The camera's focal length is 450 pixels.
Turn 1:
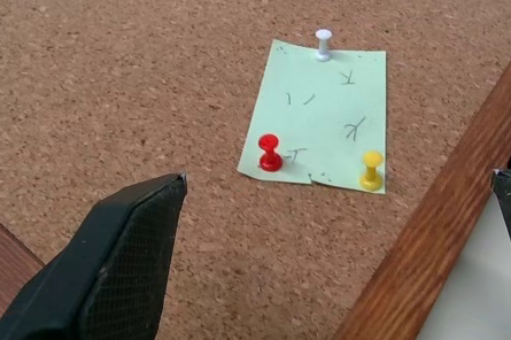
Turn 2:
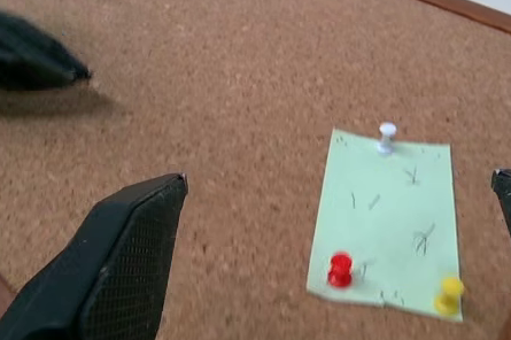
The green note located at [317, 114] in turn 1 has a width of 5 cm.
